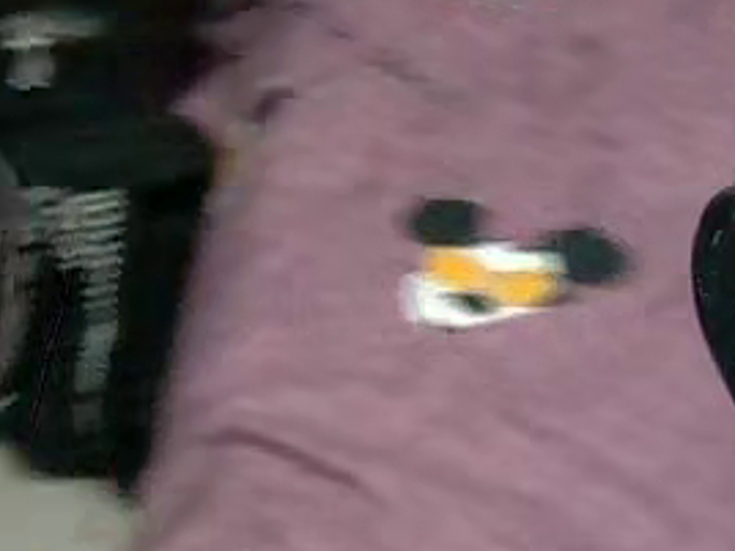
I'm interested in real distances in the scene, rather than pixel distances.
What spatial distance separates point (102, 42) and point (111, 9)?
36 mm

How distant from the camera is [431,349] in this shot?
618 mm

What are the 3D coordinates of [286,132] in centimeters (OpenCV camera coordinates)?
(-6.1, -10.7, 82.1)

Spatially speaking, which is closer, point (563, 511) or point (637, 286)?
point (563, 511)

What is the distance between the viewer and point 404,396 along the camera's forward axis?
587 mm

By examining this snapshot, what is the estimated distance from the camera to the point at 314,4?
3.248 ft

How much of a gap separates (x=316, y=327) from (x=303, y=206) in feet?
0.429

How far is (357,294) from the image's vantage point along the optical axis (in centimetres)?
66.3

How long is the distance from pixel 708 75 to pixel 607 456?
408mm

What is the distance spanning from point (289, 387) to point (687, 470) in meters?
0.200

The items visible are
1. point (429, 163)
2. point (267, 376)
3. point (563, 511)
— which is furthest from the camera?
point (429, 163)

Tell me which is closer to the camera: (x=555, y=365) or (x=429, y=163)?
(x=555, y=365)

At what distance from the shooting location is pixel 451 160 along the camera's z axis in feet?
2.546

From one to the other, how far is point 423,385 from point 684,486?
0.137 metres

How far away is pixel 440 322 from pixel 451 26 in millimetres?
378

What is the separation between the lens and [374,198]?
0.746 m

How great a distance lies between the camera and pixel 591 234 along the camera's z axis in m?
0.696

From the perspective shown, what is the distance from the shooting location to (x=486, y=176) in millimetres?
758

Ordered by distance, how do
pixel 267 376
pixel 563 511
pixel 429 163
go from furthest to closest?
pixel 429 163 > pixel 267 376 > pixel 563 511

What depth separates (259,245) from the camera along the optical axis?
0.723 metres

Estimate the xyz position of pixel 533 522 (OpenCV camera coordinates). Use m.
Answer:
(0.072, 0.107, 0.515)

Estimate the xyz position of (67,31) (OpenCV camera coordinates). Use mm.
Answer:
(-283, -229, 1016)
